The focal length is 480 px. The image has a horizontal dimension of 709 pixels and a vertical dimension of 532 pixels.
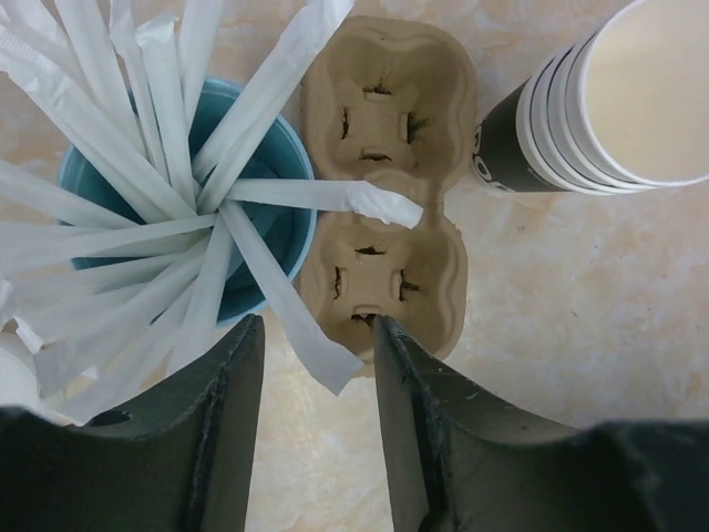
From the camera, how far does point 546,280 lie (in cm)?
39.2

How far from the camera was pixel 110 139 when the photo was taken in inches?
6.71

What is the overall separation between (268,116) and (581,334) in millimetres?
328

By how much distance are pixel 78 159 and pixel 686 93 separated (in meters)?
0.271

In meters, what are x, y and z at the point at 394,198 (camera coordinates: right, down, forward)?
(0.013, -0.022, 0.162)

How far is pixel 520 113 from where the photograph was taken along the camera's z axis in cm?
27.5

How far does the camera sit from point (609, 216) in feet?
1.310

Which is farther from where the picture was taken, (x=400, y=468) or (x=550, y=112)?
(x=550, y=112)

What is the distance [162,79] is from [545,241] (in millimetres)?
318

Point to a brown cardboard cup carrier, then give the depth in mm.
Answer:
(389, 166), 304 mm

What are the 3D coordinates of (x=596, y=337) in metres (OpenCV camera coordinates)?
(0.196, 0.058, 0.403)

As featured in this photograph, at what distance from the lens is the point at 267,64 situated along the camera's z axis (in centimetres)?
16.1

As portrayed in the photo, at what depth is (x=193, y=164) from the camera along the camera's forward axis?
203 mm

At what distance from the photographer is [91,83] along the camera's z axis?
153 millimetres

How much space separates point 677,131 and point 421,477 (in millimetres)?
228

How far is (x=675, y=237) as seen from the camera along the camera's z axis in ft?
1.350

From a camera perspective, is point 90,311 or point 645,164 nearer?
point 90,311

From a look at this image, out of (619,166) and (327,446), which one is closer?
(619,166)
